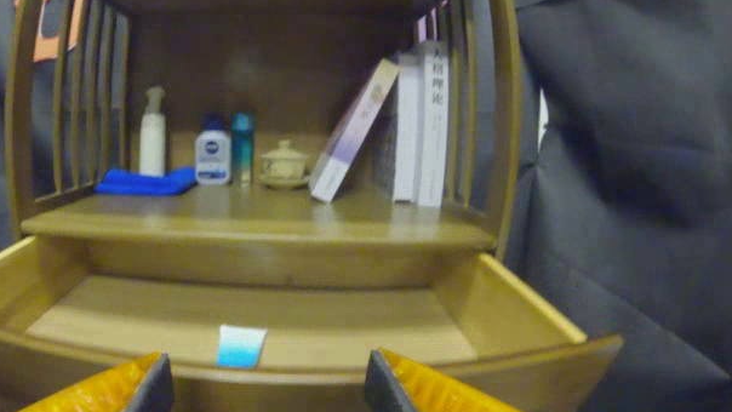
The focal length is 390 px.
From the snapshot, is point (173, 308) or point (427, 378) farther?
point (173, 308)

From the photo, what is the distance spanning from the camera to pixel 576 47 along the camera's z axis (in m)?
0.775

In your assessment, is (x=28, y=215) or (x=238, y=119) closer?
(x=28, y=215)

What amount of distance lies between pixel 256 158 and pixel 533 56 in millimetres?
818

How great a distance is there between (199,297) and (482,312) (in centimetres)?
31.8

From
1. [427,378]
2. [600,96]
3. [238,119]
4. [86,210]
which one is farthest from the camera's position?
[600,96]

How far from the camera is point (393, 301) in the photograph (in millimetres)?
461

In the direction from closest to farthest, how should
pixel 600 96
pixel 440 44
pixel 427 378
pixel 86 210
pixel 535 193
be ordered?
pixel 427 378 → pixel 86 210 → pixel 440 44 → pixel 600 96 → pixel 535 193

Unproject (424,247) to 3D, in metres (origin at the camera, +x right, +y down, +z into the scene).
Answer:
(0.060, 0.048, 0.389)

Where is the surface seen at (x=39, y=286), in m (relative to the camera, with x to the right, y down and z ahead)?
(-0.350, 0.106, 0.306)

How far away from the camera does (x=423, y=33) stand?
63.5 centimetres

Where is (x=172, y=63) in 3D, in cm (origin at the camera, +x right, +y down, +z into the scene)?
(-34.1, -30.6, 60.7)

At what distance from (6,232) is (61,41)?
3.244 feet

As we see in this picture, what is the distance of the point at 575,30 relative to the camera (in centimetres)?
76.4

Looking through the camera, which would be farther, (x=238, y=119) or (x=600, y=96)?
(x=600, y=96)

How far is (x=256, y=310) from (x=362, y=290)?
0.140m

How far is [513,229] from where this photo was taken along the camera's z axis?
1.051m

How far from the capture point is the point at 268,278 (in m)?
0.455

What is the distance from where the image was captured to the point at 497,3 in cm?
36.3

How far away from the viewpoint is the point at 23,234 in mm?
304

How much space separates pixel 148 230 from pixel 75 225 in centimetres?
9.1

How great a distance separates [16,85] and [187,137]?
38.6cm

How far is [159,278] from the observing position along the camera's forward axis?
437mm
